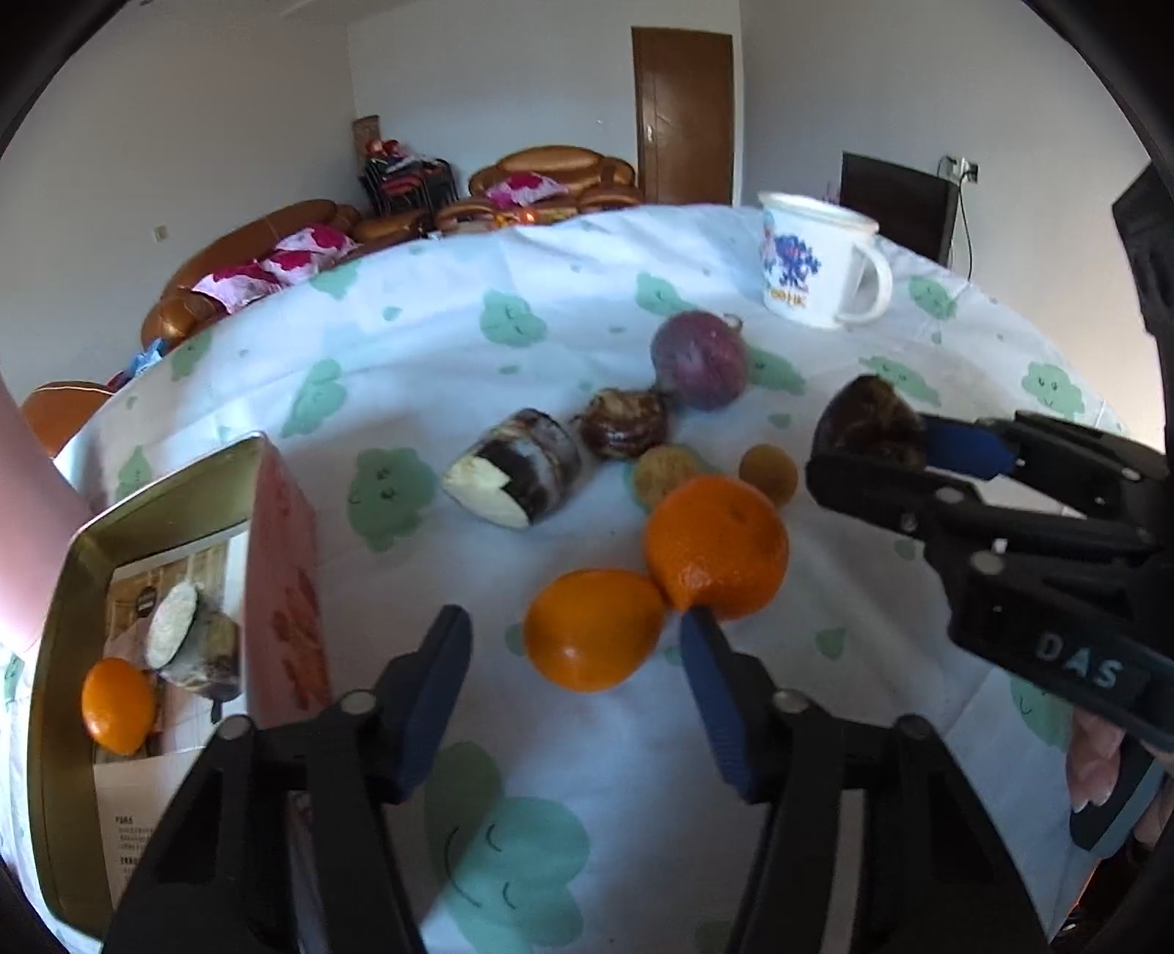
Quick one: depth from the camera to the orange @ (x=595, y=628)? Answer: About 11.3 cm
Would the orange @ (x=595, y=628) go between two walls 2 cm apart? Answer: No
